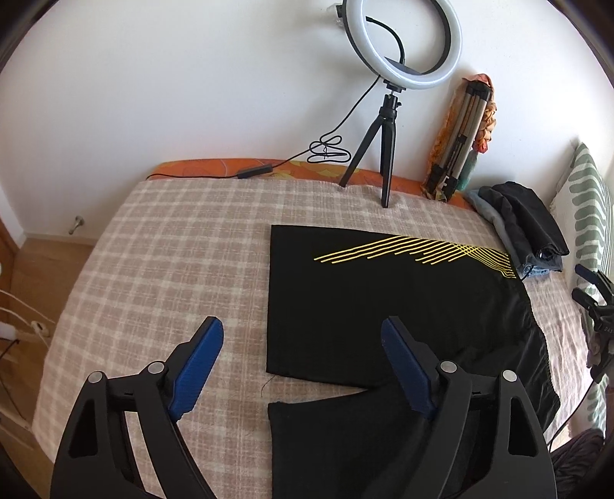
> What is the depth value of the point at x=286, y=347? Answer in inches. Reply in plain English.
The z-distance from the camera to the point at x=286, y=347 is 9.0 in.
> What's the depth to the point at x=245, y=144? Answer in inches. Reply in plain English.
The estimated depth of the point at x=245, y=144 from the camera is 18.2 in.
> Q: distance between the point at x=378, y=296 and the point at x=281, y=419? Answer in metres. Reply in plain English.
The direct distance between the point at x=378, y=296 and the point at x=281, y=419 works out to 0.185 m.
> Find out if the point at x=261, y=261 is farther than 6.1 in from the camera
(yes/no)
Yes
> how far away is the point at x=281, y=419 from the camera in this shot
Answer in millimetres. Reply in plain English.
The point at x=281, y=419 appears at a camera distance of 169 mm.
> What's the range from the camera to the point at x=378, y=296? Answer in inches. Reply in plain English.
The point at x=378, y=296 lies at roughly 11.1 in from the camera.
